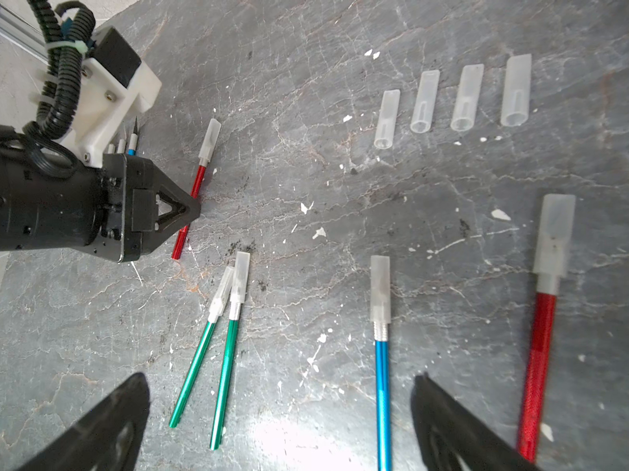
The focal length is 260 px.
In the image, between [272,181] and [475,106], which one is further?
[272,181]

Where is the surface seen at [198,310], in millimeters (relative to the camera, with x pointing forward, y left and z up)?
(237, 110, -65)

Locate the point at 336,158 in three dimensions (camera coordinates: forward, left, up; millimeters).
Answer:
(216, -16, 58)

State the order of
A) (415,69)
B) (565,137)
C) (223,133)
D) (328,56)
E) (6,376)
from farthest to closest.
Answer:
1. (6,376)
2. (223,133)
3. (328,56)
4. (415,69)
5. (565,137)

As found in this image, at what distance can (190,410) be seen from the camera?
0.22 metres

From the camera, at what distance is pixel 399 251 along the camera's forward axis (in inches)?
7.32

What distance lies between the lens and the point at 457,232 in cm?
17.6

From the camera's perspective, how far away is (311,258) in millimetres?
207

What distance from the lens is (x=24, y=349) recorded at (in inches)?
13.35

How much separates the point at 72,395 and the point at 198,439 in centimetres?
20.4

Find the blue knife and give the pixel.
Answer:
(383, 367)

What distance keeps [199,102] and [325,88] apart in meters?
0.15

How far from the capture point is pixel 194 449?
0.21m

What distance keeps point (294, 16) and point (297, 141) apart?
0.426 feet

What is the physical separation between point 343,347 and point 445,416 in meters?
0.11

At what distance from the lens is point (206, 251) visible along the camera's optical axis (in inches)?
9.71

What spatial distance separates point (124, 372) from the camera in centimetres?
25.7

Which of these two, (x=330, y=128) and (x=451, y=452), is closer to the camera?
(x=451, y=452)
